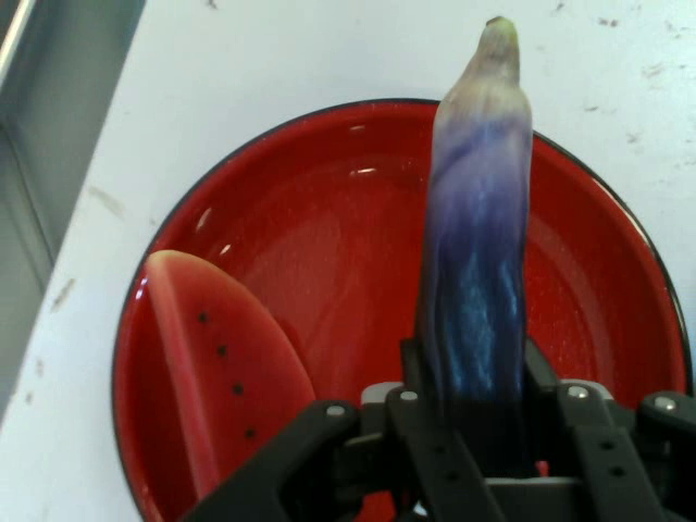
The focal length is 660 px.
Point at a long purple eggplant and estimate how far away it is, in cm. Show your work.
Location: (480, 250)
Opposite edges: (424, 246), (525, 246)
Apparent span = 525 - 424 = 101 px
Actual span ≈ 2.4 cm
Depth = focal length × actual span / apparent span = 660 × 2.4 / 101 = 15.7 cm
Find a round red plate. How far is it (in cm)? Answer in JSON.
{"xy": [349, 216], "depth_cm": 33.5}
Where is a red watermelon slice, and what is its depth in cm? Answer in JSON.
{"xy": [219, 370], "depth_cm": 25.9}
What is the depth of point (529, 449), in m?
0.15
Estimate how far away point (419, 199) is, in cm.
33.2
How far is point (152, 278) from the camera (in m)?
0.26
